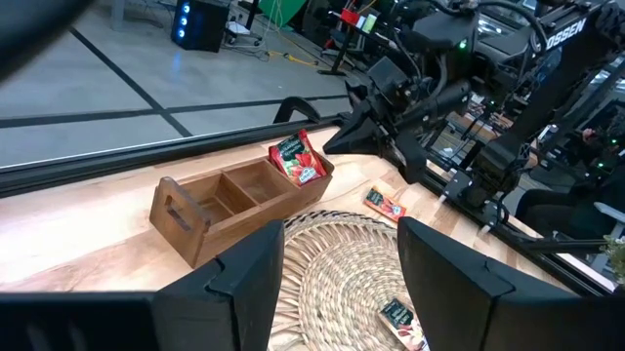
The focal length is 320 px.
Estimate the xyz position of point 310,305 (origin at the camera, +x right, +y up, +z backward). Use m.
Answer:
(-0.005, -0.134, -0.333)

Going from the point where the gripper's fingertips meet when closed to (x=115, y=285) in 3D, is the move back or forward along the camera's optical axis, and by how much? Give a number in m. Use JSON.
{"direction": "forward", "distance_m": 0.160}

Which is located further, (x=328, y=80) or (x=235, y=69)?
(x=328, y=80)

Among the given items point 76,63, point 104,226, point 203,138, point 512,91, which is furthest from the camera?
point 76,63

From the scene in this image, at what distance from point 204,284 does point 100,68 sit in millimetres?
2791

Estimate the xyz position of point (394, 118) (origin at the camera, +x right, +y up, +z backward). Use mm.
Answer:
(102, 78, -408)

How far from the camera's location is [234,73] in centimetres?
323.4

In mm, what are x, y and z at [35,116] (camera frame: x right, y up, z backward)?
(-1423, 318, -1598)

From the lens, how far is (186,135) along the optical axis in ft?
6.614

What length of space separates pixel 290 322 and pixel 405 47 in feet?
1.109

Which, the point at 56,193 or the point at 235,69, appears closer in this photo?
the point at 56,193

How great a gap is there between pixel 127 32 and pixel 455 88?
11.471ft

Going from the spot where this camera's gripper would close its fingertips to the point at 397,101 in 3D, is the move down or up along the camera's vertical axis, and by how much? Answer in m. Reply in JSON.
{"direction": "up", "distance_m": 0.113}

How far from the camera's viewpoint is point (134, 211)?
341mm

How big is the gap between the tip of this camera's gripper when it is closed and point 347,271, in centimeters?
30.6

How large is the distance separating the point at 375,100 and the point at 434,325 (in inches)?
14.48

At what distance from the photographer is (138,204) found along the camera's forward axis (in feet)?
1.148

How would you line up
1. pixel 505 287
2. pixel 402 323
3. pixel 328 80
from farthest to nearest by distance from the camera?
pixel 328 80
pixel 402 323
pixel 505 287

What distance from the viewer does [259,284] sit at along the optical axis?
0.247 feet

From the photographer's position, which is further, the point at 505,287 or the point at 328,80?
the point at 328,80

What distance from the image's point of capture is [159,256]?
0.309m

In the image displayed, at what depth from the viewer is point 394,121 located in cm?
40.9

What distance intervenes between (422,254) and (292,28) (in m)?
4.976

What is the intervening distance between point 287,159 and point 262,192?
0.194ft

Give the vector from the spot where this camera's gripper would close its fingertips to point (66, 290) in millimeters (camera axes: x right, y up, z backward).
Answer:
(-208, -70, -141)

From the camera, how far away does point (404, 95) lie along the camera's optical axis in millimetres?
371

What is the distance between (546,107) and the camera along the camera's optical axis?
0.550m
